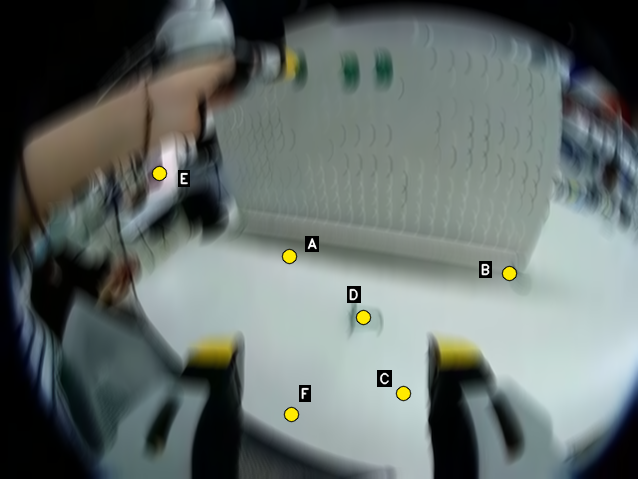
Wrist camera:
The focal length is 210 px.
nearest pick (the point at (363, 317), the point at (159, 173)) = point at (363, 317)
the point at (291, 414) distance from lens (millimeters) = 170
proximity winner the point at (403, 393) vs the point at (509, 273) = point at (403, 393)
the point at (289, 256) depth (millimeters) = 409
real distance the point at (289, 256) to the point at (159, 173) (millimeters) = 730
